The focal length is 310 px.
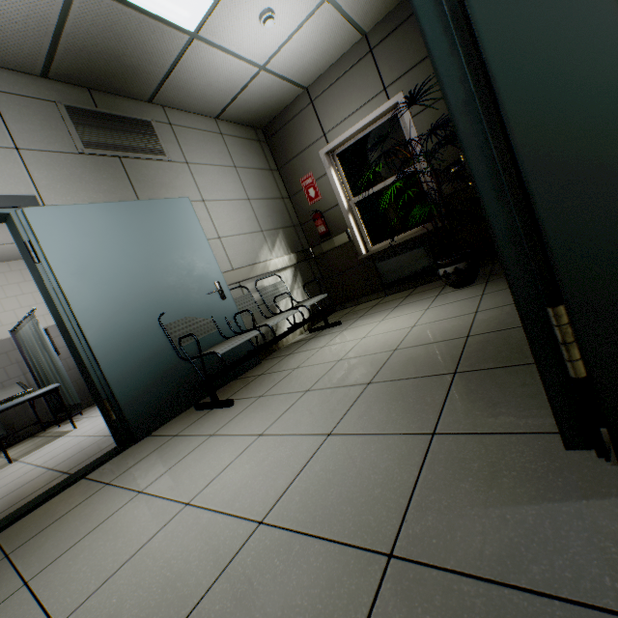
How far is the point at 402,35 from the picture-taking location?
373 centimetres

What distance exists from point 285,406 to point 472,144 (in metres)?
1.78

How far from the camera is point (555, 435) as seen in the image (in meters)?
0.94

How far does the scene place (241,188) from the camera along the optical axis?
4422 mm

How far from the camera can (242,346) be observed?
346cm

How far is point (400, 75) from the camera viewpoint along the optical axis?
3.87 m

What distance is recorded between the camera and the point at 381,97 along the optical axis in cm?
405

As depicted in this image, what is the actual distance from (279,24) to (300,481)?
13.8ft

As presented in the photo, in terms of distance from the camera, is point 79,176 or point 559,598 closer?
point 559,598

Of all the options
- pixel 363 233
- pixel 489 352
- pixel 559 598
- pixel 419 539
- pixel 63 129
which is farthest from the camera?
pixel 363 233

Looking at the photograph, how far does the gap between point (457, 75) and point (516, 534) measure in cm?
108

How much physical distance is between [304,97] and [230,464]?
4982 millimetres

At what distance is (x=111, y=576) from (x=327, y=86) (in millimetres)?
5345

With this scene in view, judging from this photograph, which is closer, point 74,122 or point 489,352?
point 489,352

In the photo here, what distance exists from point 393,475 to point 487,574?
0.40m

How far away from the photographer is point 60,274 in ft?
7.96

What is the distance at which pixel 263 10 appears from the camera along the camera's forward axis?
3002 millimetres

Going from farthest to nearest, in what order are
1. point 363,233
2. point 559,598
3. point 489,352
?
point 363,233
point 489,352
point 559,598

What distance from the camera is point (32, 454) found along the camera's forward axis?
3.97 m

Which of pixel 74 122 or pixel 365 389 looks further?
pixel 74 122

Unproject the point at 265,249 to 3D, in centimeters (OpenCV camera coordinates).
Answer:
(-64, -86, 447)

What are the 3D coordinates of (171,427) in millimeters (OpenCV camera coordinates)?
(-1181, 1015, 2652)

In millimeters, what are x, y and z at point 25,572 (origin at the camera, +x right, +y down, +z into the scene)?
(-1272, 1181, 1387)
